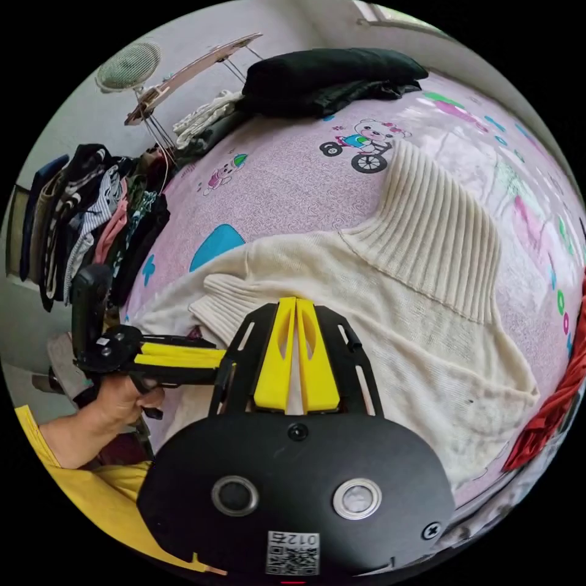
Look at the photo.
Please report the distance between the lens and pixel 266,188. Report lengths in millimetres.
Around 263mm.
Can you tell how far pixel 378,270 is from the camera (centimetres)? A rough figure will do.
Its depth is about 16cm.
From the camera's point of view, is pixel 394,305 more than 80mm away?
Yes
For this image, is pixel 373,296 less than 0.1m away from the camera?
No
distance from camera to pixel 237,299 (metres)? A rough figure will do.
Its depth is about 0.21m.
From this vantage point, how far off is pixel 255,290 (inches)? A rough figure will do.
8in.
